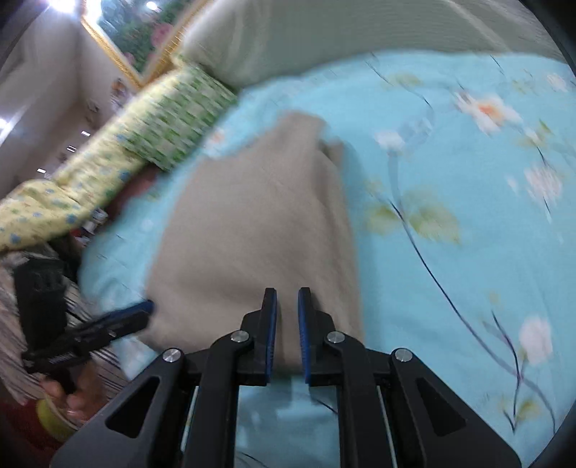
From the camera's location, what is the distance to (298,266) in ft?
0.425

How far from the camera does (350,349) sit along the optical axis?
69 mm

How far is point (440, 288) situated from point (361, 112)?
0.830ft

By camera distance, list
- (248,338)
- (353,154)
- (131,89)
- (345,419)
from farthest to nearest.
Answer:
(131,89)
(353,154)
(248,338)
(345,419)

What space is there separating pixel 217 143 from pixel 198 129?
128 mm

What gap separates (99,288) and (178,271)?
0.395 m

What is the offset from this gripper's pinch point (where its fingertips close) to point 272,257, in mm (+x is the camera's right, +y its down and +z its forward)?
(-8, -25, 9)

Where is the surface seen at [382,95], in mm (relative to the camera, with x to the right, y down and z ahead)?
(145, -212, 257)

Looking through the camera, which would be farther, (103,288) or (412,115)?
(103,288)

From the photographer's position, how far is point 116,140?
18.57 inches

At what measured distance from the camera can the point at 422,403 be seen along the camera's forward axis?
0.042 m

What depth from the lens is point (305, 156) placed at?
0.171 metres

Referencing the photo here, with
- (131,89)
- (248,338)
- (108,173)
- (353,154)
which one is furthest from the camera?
(131,89)

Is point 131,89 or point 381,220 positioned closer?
point 381,220

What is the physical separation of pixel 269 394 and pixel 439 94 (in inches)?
15.60

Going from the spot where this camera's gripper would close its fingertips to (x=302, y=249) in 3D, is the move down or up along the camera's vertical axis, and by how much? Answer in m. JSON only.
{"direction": "up", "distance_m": 0.030}

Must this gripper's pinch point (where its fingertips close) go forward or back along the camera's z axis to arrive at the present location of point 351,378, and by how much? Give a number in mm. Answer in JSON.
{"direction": "back", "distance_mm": 73}

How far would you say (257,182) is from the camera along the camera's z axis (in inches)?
7.16

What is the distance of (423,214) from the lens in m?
0.150

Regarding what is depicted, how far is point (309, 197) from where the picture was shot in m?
0.146

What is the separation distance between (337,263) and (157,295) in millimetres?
161

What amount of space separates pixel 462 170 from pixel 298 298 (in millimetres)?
184

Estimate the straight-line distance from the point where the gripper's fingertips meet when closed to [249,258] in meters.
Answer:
0.037

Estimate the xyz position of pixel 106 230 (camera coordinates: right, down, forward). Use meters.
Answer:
(-0.514, -0.025, 0.494)

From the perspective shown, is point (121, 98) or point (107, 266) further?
point (121, 98)

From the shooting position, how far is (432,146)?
17.7 centimetres

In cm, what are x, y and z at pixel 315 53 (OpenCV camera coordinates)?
(7.3, -43.3, 38.3)
